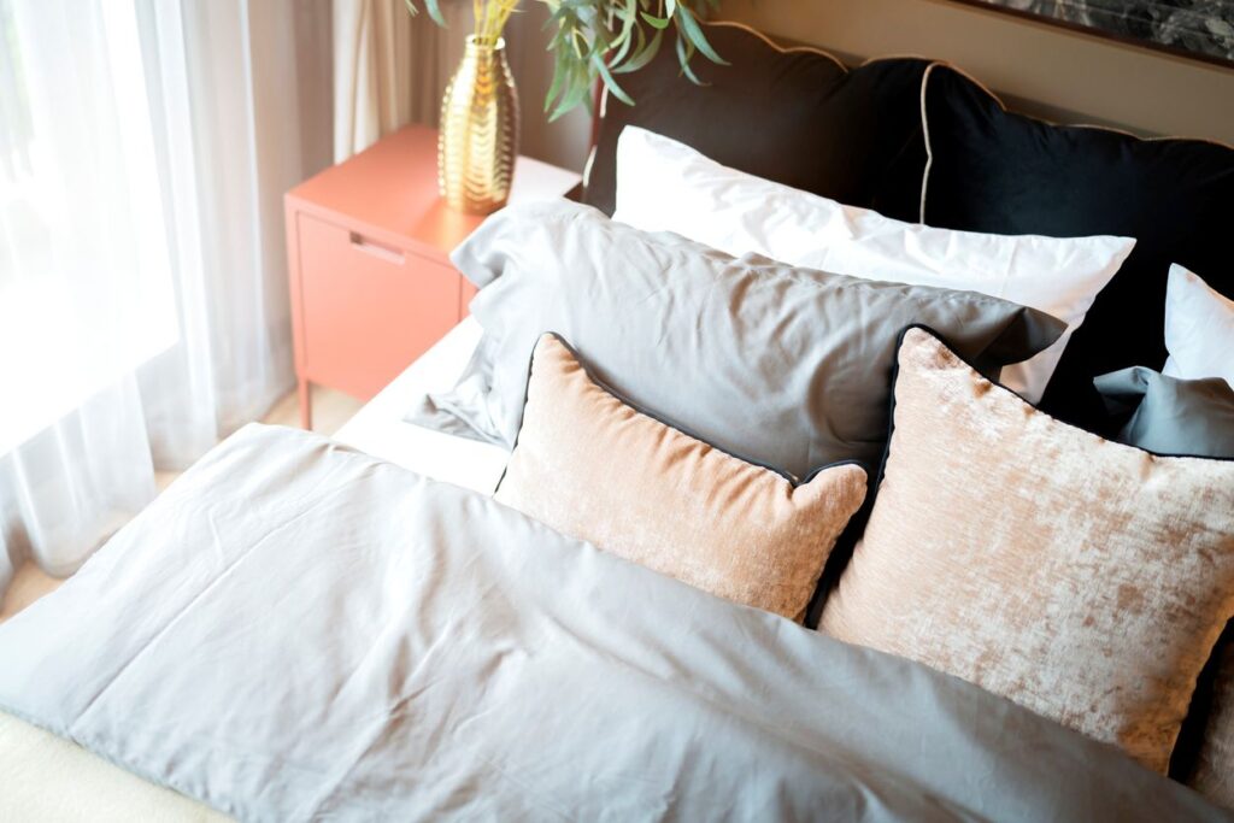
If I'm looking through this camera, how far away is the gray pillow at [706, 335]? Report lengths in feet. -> 6.7
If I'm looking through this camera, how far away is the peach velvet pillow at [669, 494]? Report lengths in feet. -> 6.4
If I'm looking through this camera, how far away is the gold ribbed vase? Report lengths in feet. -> 8.6
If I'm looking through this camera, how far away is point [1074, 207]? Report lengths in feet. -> 7.4
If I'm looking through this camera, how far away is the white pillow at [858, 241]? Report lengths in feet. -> 7.3
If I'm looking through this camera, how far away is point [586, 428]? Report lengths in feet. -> 6.6
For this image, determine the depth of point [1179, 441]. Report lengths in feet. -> 6.3
